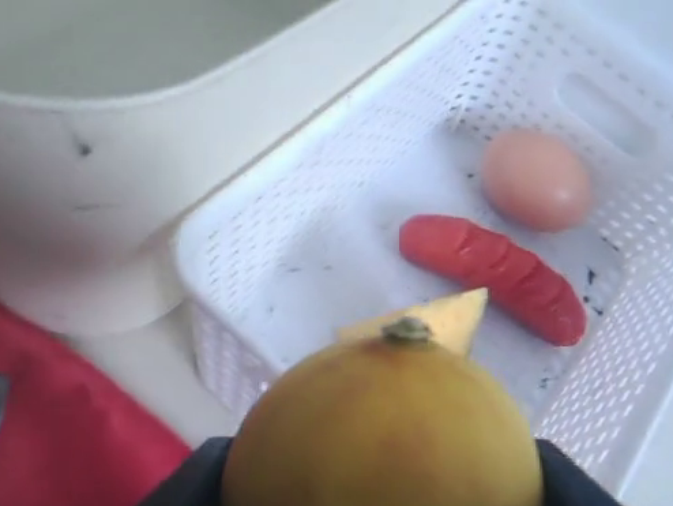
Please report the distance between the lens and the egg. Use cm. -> 31.4 cm.
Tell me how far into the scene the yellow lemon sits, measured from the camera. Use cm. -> 8.6 cm.
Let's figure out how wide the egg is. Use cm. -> 5.1 cm.
